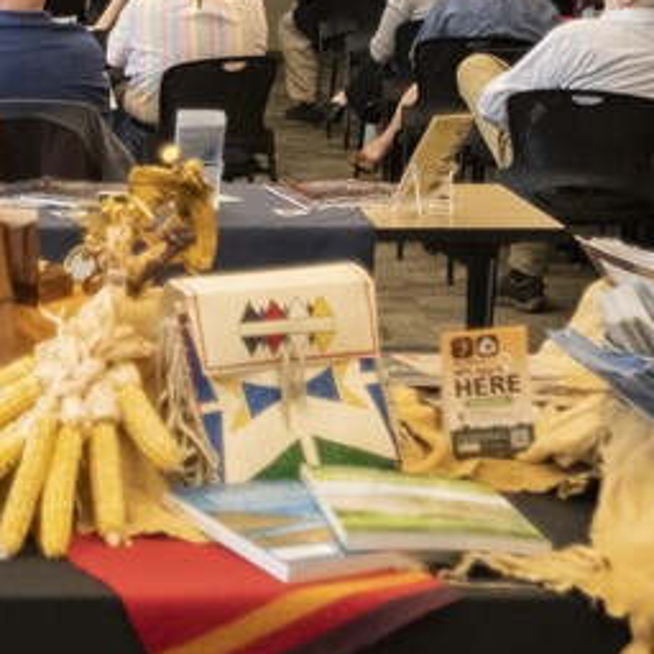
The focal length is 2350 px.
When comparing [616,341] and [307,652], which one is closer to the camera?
[307,652]

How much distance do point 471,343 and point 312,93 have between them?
377 inches

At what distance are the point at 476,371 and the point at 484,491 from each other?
192mm

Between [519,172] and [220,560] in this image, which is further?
[519,172]

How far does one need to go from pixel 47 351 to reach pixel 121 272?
22 centimetres

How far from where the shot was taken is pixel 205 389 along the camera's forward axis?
2.46m

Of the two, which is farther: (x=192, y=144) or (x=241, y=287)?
(x=192, y=144)

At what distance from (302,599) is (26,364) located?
0.51 meters

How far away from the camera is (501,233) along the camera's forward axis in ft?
15.2

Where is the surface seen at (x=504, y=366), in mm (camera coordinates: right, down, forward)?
(198, 44, 2622)

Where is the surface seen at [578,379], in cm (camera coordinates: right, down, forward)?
(31, 6, 288)

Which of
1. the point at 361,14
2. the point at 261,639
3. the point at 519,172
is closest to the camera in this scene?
the point at 261,639

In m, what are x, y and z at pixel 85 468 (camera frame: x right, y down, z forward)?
(-0.24, 0.14, 2.39)

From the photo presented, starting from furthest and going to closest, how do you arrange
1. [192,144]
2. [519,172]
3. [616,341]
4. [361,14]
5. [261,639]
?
1. [361,14]
2. [519,172]
3. [192,144]
4. [616,341]
5. [261,639]

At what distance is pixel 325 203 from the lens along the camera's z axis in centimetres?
480

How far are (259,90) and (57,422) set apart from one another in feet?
15.4

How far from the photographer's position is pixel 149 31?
6.98m

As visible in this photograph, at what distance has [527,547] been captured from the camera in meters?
2.28

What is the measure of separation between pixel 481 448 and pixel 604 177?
153 inches

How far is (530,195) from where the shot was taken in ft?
21.1

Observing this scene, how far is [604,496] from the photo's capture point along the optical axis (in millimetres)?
2415

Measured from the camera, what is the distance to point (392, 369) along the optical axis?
2967 mm

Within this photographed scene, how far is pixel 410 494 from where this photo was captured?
2.40 metres
